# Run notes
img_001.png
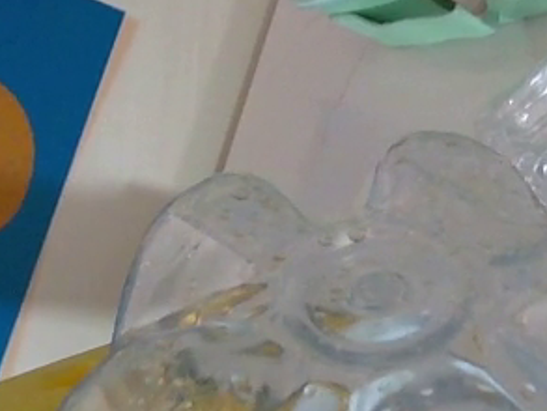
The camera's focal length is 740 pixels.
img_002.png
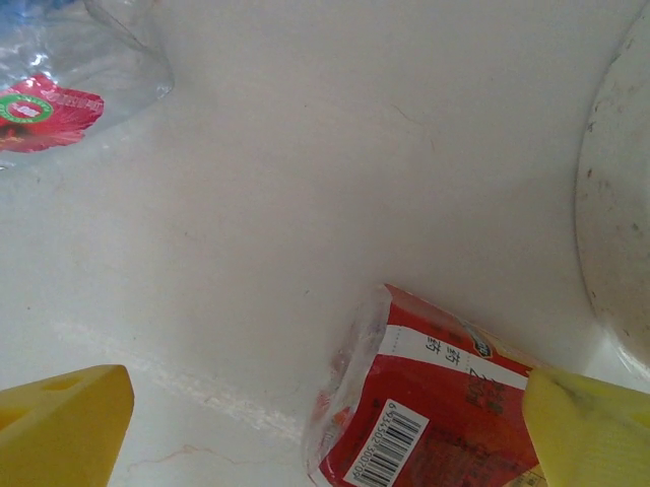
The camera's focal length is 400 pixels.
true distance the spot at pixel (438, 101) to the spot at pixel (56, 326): 18 cm.
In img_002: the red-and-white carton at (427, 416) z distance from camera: 10 cm.
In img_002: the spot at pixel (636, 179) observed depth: 11 cm.
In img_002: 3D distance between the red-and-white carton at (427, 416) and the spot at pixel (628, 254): 8 cm.
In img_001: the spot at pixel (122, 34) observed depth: 76 cm.
